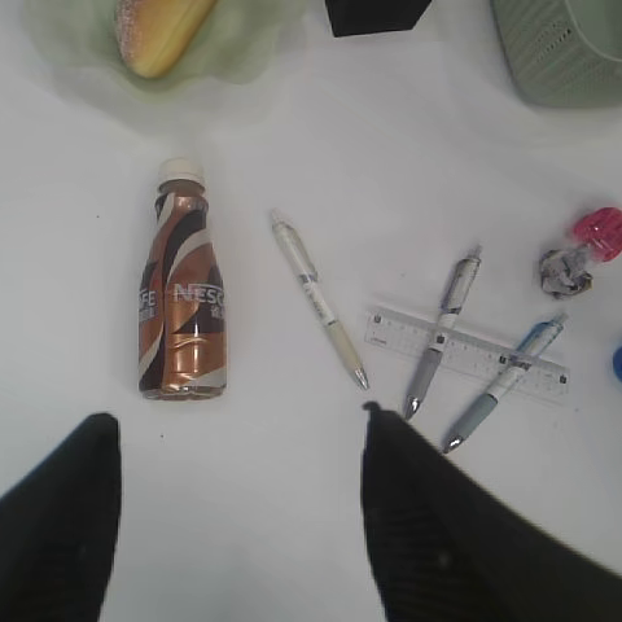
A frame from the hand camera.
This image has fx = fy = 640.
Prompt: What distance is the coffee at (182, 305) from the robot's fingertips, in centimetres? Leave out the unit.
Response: 28.3

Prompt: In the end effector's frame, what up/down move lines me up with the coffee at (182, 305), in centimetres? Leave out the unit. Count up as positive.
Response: -8.0

